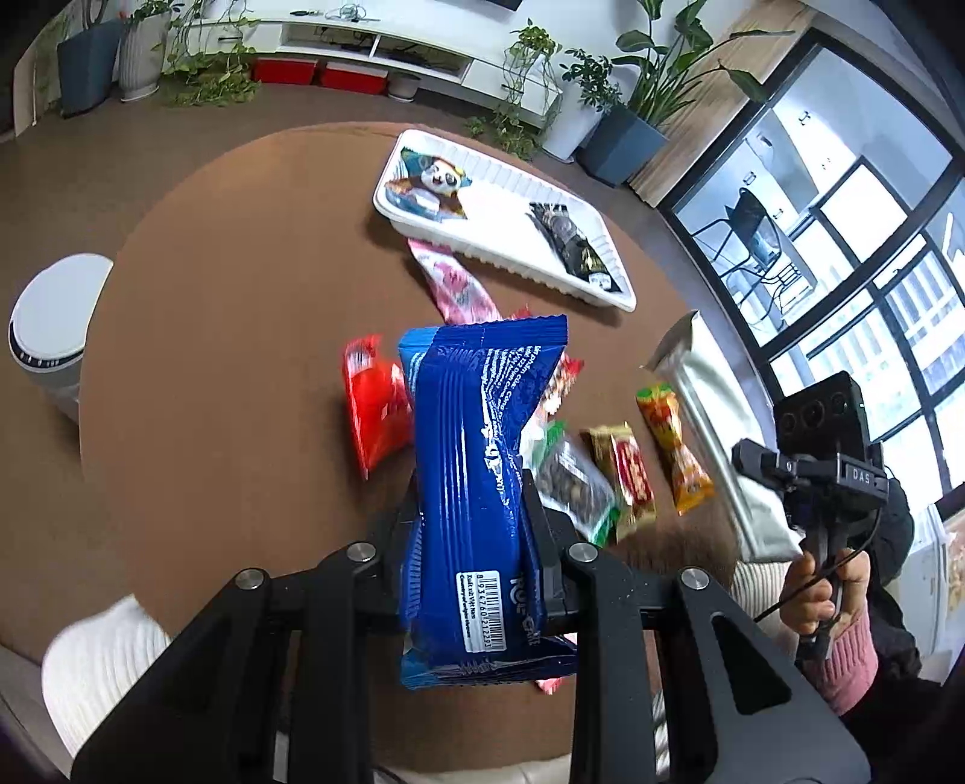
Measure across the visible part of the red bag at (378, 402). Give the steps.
Physical size ≈ 6.3 cm
Opposite edges: (368, 336), (387, 454)
Size in pixels = √((387 - 368)² + (454 - 336)²) = 120 px
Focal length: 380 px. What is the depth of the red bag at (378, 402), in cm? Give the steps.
Depth = focal length · physical size / size in pixels = 380 · 6.3 / 120 = 19.9 cm
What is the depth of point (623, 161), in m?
2.086
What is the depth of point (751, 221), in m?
2.135
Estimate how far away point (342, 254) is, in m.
0.266
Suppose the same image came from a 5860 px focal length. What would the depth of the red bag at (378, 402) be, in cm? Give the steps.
Depth = focal length · physical size / size in pixels = 5860 · 6.3 / 120 = 307.6 cm
